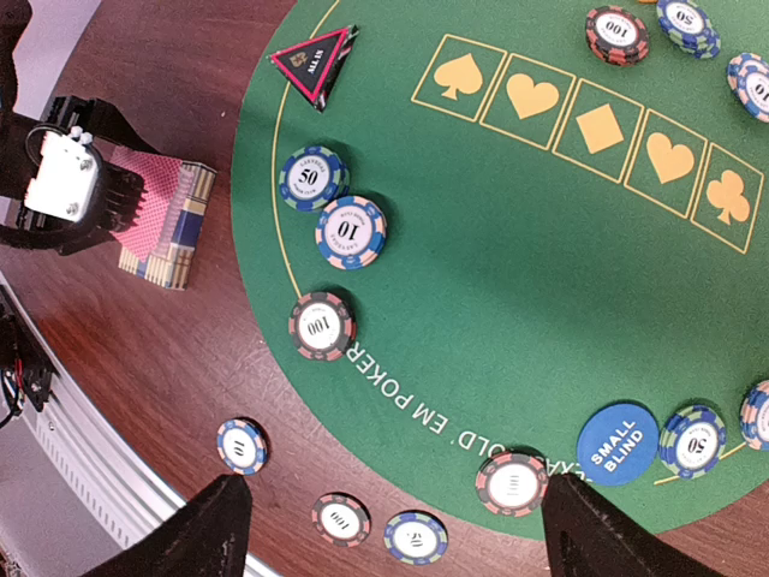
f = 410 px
If air were blown at the chip at (x=691, y=441) from the photo's middle outward, which way would the chip at (x=691, y=441) be pushed, right or left?
A. left
B. right
B. right
Switching this landscape shot to portrait by rotating it 90 degrees to the left, is the red triangular button at (x=315, y=63) above or below the chip at (x=691, y=441)?
A. above
B. below
B. below
If a loop walks image rows from top to bottom, which of the red triangular button at (x=315, y=63) or the blue button at (x=619, y=444) does it hit last?
A. the red triangular button
B. the blue button
B. the blue button
Which way could the red triangular button at (x=315, y=63) slide in the image and risk hitting the blue button at (x=619, y=444), right or left?
A. right
B. left
A. right
